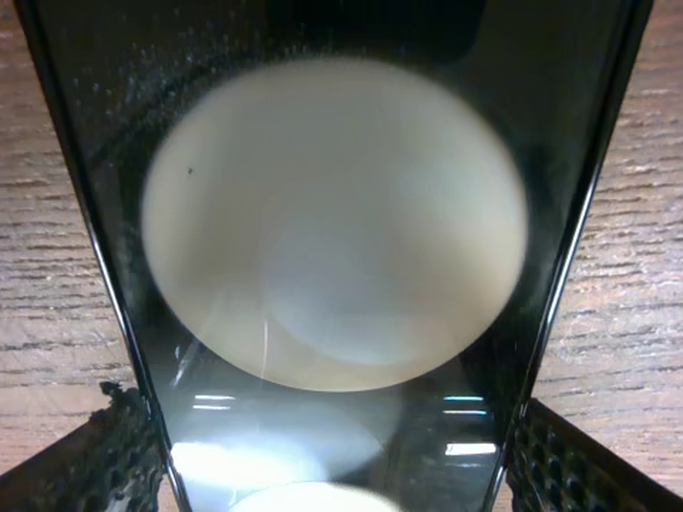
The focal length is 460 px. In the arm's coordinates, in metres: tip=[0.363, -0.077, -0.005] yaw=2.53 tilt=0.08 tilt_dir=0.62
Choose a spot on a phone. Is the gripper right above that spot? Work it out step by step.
Phone: pixel (394, 441)
Spot straight below the gripper: (339, 420)
Offset right in the image ≈ 0.011 m
Offset up in the image ≈ -0.001 m
Image right, in the arm's axes = (cos(yaw), sin(yaw)) = (cos(2.53), sin(2.53)) = (-0.819, 0.574)
Image up, in the arm's axes = (-sin(yaw), cos(yaw)) = (-0.574, -0.819)
Move = offset right × image right + offset up × image up = 0.011 × (-0.819, 0.574) + (-0.001) × (-0.574, -0.819) = (-0.008, 0.007) m
Target = tip + move = (0.363, -0.077) + (-0.008, 0.007) = (0.355, -0.070) m
Distance to move = √((-0.008)² + 0.007²) = 0.011 m
Lined up (within 0.02 m)? 0.011 < 0.02, so yes
